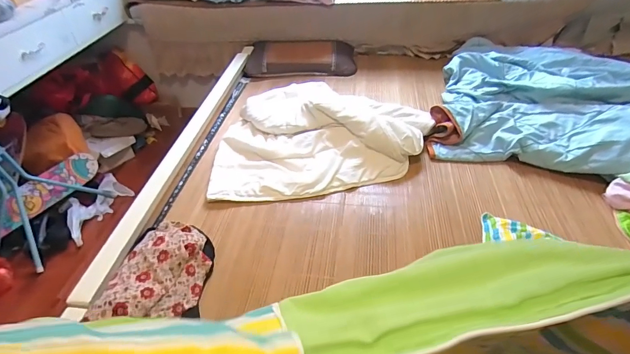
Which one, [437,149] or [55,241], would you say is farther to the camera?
[55,241]

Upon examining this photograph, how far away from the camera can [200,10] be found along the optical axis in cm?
179.3

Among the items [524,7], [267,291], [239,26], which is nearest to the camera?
[267,291]

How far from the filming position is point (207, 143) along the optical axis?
1.249m

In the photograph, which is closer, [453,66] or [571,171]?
[571,171]

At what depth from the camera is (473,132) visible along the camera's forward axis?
1.175 m

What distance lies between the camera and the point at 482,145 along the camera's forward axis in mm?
1148

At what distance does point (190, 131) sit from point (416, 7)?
1.185 m

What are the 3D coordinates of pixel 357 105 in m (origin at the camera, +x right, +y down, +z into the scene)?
(0.144, -0.243, 1.197)

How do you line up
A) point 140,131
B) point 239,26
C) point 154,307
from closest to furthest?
point 154,307 < point 239,26 < point 140,131

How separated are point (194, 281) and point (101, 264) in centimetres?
21.7

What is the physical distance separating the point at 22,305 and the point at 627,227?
1.937m

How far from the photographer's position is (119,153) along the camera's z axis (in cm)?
179.6

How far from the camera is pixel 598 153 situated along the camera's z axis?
3.379 feet

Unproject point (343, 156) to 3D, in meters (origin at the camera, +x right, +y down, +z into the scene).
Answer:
(0.088, -0.065, 1.092)

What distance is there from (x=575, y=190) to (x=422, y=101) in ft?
2.089

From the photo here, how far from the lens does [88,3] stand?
1.547m

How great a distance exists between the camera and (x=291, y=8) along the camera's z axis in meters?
1.671

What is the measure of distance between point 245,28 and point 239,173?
107.4 cm

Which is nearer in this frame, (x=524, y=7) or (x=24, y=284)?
(x=24, y=284)

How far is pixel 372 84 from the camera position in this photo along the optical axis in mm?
1547

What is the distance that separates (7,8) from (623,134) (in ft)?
6.711

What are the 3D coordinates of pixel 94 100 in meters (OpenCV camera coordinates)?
(-1.092, -0.379, 1.749)
